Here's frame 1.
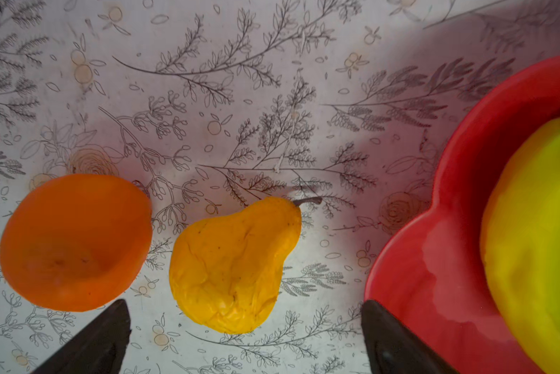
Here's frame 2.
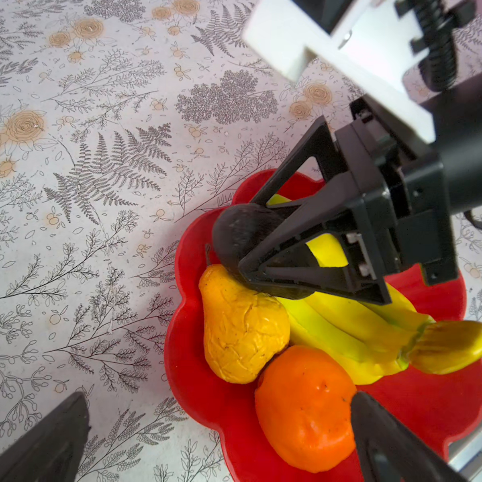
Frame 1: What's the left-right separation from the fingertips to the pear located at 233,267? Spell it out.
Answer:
left by one centimetre
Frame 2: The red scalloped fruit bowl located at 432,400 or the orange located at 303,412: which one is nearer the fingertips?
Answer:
the orange
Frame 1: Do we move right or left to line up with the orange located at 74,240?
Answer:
left
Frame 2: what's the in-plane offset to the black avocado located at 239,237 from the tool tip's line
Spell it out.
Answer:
right by one centimetre, then up by one centimetre
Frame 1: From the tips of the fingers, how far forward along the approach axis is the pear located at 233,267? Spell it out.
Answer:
three centimetres
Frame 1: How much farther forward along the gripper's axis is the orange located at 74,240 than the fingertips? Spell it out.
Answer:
three centimetres
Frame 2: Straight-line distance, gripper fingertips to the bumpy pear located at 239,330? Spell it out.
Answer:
nine centimetres
